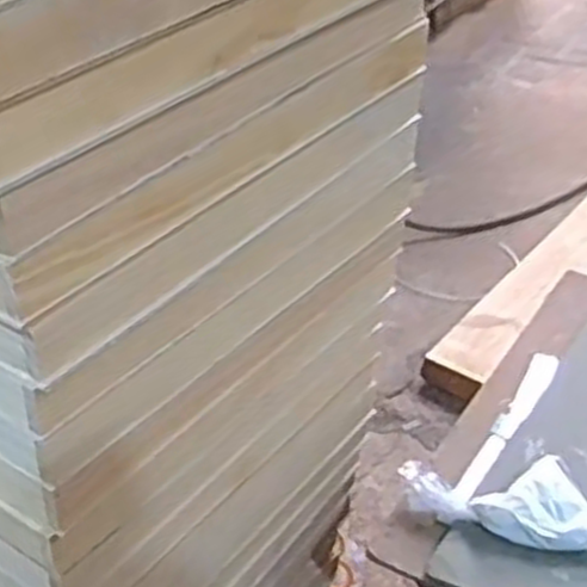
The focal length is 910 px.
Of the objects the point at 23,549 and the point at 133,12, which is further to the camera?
the point at 23,549

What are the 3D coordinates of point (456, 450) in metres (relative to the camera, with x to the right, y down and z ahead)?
(0.142, 0.140, 0.822)

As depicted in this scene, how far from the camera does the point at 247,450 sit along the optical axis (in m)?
0.67

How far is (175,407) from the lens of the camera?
563 mm

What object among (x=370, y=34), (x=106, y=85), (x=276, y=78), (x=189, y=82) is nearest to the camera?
(x=106, y=85)

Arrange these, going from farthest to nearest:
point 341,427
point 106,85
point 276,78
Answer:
point 341,427 → point 276,78 → point 106,85

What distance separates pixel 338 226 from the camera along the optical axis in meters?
0.67

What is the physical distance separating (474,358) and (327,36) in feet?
3.47

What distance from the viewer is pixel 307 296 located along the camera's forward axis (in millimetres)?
678

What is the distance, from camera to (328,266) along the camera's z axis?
681 mm

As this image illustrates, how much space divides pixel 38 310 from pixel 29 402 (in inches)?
2.10

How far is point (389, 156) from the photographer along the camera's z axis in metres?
0.70

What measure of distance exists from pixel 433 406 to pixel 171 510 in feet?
3.34

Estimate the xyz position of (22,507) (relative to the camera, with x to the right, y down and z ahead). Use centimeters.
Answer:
(-15.7, 12.3, 50.2)

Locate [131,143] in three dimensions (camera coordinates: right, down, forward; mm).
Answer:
(-79, -71, 452)

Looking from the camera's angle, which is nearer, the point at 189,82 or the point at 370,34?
the point at 189,82

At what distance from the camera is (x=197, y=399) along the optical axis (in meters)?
0.58

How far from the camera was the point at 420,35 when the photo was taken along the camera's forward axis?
2.254 feet

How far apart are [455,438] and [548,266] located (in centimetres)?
109.3

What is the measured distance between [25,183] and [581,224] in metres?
1.74

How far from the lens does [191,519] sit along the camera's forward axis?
634 millimetres

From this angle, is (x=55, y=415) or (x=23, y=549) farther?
(x=23, y=549)

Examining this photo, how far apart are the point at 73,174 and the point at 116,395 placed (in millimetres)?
136
